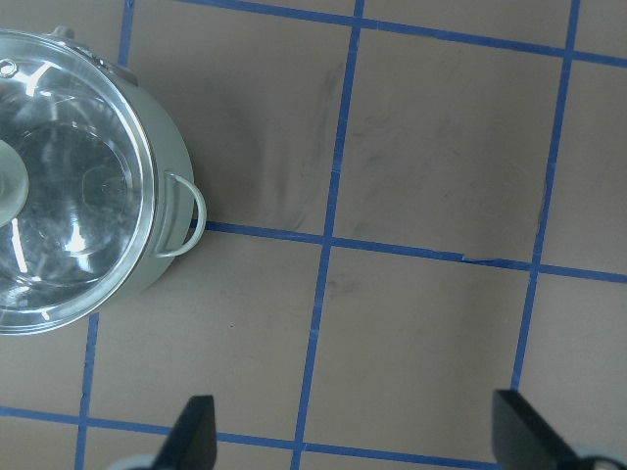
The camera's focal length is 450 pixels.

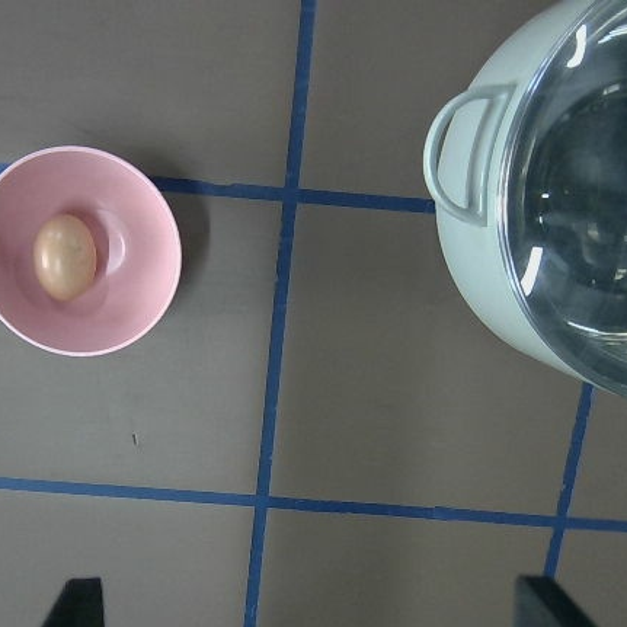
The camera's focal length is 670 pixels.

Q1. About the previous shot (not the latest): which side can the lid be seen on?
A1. left

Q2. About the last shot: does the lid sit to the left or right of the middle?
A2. right

